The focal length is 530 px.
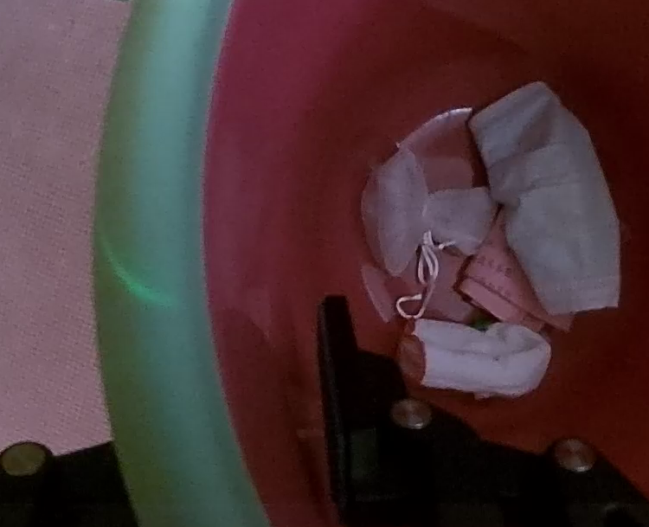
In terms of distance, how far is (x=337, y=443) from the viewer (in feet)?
0.283

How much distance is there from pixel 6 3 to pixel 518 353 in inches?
15.99

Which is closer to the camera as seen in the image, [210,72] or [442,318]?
[210,72]

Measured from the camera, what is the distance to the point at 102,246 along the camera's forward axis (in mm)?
64

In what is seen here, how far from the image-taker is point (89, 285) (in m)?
0.305

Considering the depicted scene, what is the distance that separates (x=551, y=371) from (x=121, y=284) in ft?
0.850

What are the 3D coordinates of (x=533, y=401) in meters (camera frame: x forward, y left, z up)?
(0.264, -0.111, -0.077)

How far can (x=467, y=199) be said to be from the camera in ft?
0.878

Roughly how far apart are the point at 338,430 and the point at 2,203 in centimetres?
31.1

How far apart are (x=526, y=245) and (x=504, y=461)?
0.640 ft

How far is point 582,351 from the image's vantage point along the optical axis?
26.2cm

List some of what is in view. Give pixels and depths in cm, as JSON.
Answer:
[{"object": "red-lined bin", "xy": [137, 207], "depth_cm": 6.3}]

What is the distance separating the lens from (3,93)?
30.4 cm

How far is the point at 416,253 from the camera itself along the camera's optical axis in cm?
27.8

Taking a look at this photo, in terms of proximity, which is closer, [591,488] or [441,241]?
[591,488]

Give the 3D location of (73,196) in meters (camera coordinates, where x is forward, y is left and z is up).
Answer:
(0.305, 0.156, 0.038)

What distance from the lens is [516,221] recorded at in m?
0.258
